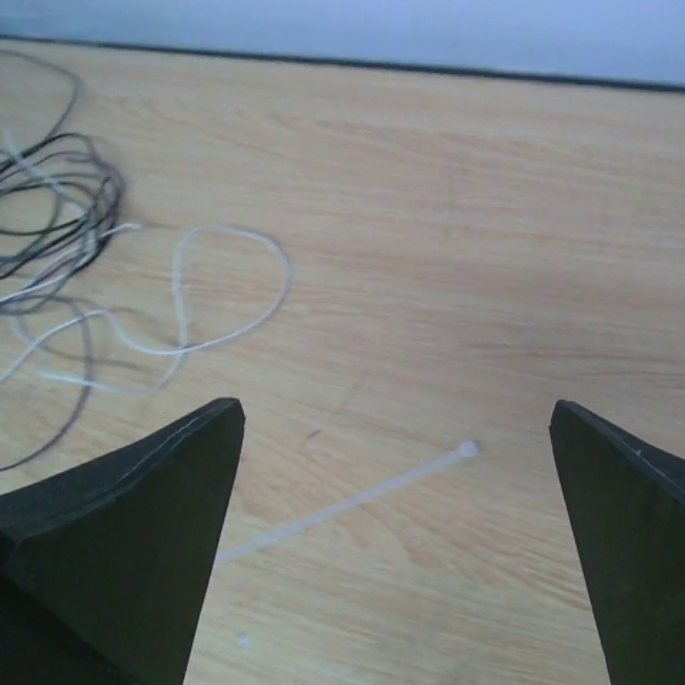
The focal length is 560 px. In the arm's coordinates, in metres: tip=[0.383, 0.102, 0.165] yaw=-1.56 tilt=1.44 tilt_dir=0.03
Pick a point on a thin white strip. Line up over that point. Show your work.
Thin white strip: pixel (468, 450)
Where the gripper would land: (448, 546)
Gap right in the picture ≈ 0.013 m
Gap up in the picture ≈ 0.050 m
Picture right, in the arm's axes = (cos(yaw), sin(yaw)) = (cos(-1.56), sin(-1.56)) = (0.011, -1.000)
Picture up, in the arm's axes = (-sin(yaw), cos(yaw)) = (1.000, 0.011)
Move = gap right * picture right + gap up * picture up = 0.013 * (0.011, -1.000) + 0.050 * (1.000, 0.011) = (0.050, -0.012) m
New position = tip + move = (0.383, 0.102) + (0.050, -0.012) = (0.433, 0.090) m
Length of the move = sqrt(0.050^2 + (-0.012)^2) = 0.051 m
Lined up before moving (within 0.02 m)? 0.051 >= 0.02, so no
